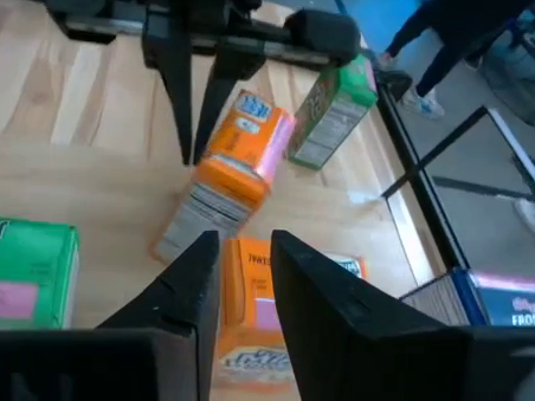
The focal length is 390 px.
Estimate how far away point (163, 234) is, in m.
0.27
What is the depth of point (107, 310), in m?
0.26
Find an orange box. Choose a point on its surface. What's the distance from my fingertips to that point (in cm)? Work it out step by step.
Where the fingertips would meet: at (254, 253), depth ≈ 10.9 cm
Orange box: at (225, 194), depth ≈ 21.2 cm
Ahead = object depth - fingertip depth = 21.2 - 10.9 = 10.3 cm
Right of the fingertips ≈ -0.6 cm
Down from the fingertips ≈ -1.4 cm
Straight-line distance = √(ahead² + right² + down²) = √(10.3² + (-0.6)² + (-1.4)²) = 10.4 cm
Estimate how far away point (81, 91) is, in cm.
43.4
